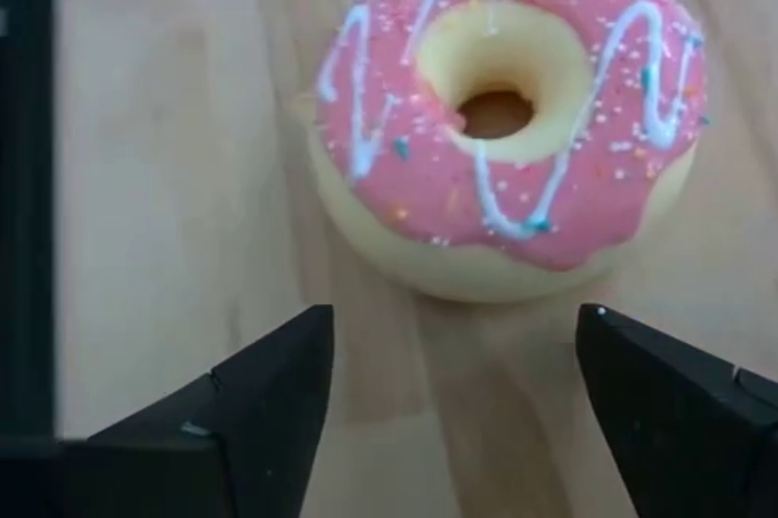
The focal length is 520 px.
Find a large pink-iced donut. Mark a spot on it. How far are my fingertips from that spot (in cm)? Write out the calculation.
Where the fingertips would meet: pixel (468, 332), depth ~ 10.9 cm
Large pink-iced donut: pixel (546, 206), depth ~ 9.1 cm
Forward = object depth - fingertip depth = 9.1 - 10.9 = -1.8 cm
Right of the fingertips ~ 1.2 cm
Down from the fingertips ~ -2.5 cm
Distance = sqrt(forward**2 + right**2 + down**2) = sqrt((-1.8)**2 + 1.2**2 + (-2.5)**2) = 3.3 cm
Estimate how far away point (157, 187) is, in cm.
14.4
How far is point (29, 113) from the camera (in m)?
0.157
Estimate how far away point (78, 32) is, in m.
0.166
